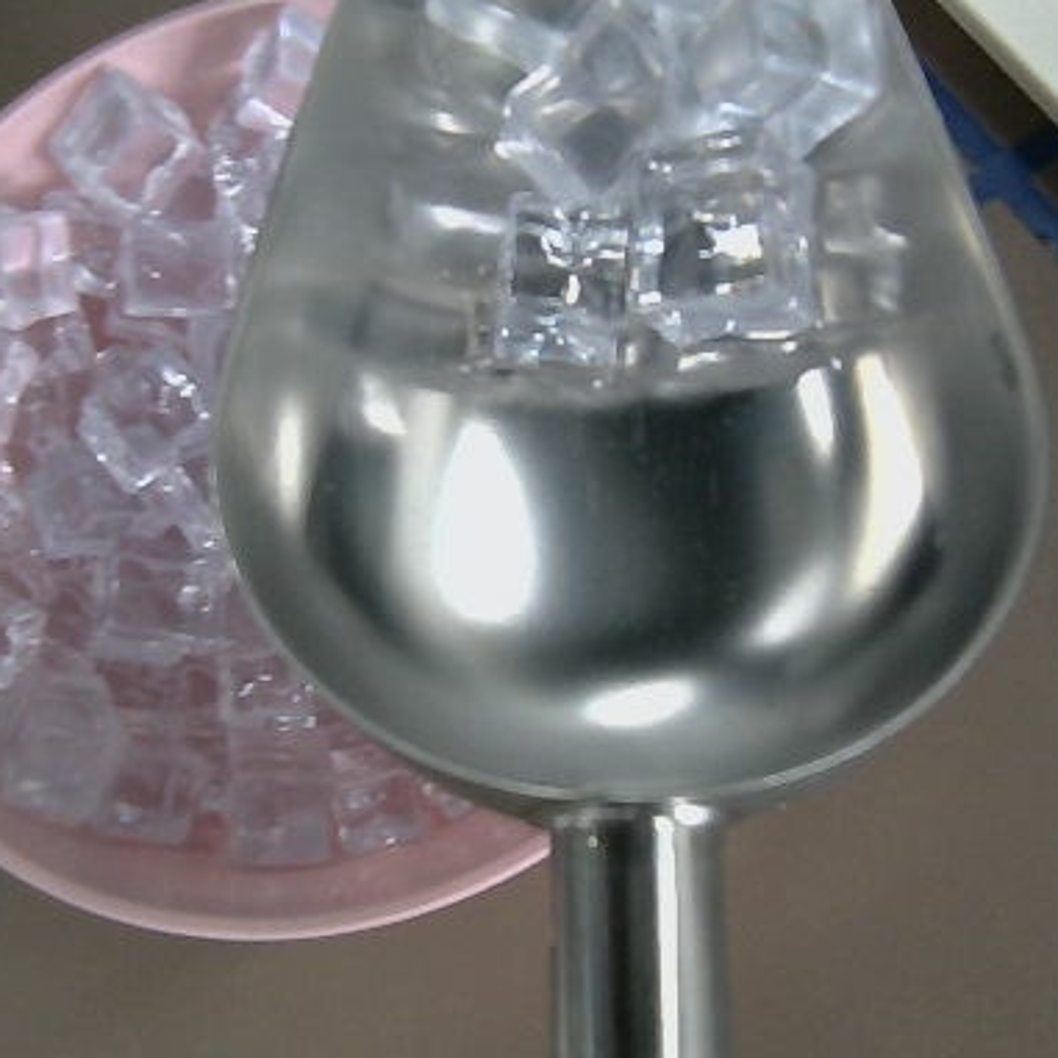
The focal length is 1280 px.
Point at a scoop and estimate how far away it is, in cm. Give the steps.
Location: (640, 601)
Opposite edges: (260, 605), (990, 629)
Span in the image = √((990 - 260)² + (629 - 605)²) = 730 px
Physical span ≈ 7.9 cm
Depth = focal length · physical span / span in the image = 1280 · 7.9 / 730 = 13.9 cm
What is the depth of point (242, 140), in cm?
28.8
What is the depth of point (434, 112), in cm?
14.5
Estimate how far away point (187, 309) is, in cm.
29.2
